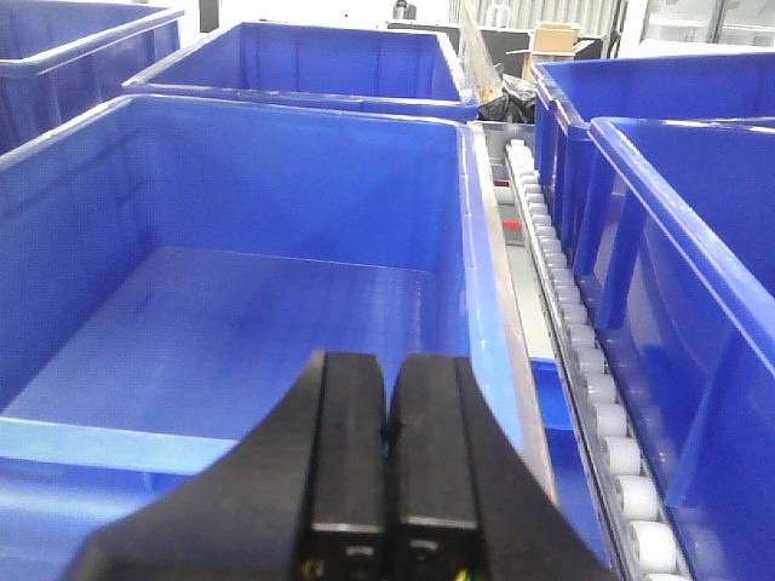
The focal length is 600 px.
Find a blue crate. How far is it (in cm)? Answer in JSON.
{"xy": [372, 72], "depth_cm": 101.7}
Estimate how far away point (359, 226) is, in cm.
60.5
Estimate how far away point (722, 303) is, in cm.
31.1
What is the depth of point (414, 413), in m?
0.098
